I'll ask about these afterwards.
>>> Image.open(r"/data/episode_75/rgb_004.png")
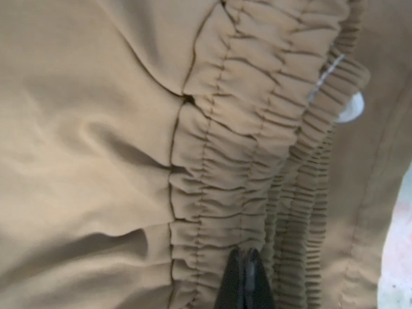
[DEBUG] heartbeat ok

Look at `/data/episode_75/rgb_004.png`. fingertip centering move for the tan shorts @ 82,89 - Left 68 millimeters; up 54 millimeters.
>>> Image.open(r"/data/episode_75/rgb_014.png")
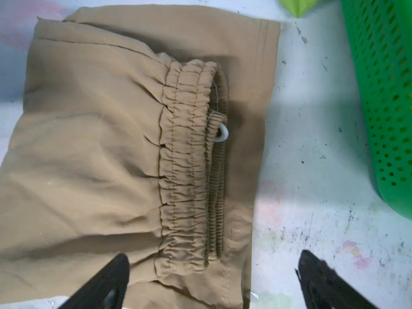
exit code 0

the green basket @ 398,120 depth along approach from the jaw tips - 61 millimeters.
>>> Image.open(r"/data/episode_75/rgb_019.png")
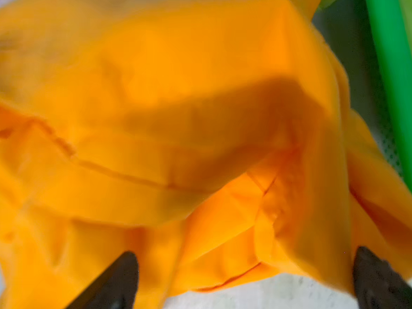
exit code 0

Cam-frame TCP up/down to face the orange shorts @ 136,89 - Up.
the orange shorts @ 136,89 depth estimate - 101 millimeters.
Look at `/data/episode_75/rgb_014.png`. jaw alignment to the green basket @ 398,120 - Right 138 millimeters; up 55 millimeters.
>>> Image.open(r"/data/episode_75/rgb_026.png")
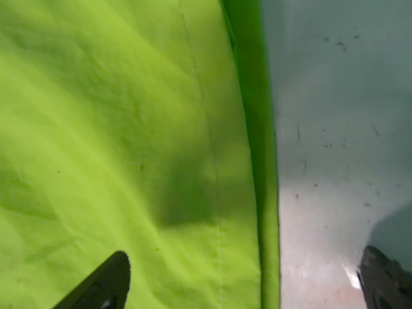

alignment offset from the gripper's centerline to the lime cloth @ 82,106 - Left 74 millimeters; up 44 millimeters.
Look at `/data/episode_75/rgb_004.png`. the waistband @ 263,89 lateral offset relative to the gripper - Right 11 millimeters.
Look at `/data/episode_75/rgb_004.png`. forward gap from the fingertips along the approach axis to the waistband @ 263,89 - 33 millimeters.
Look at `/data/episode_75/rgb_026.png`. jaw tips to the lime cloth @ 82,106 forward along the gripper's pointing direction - 43 millimeters.
